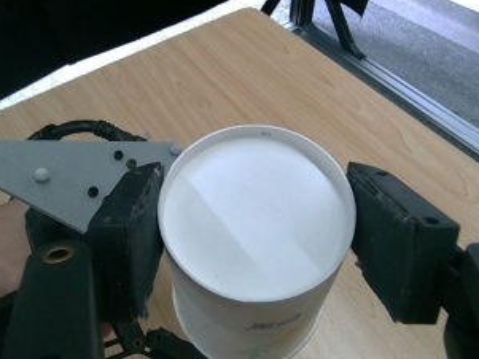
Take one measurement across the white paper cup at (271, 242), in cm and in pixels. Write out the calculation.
Physical size ~ 4.5 cm
Opposite edges: (164, 242), (349, 242)
Size in pixels = 349 - 164 = 185 px
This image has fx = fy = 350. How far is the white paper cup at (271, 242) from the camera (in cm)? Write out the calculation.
Depth = focal length * physical size / size in pixels = 350 * 4.5 / 185 = 8.5 cm
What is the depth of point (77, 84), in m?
0.505
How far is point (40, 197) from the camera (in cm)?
12.9
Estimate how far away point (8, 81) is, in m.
1.200
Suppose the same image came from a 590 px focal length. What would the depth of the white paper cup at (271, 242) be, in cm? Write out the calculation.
Depth = focal length * physical size / size in pixels = 590 * 4.5 / 185 = 14.4 cm
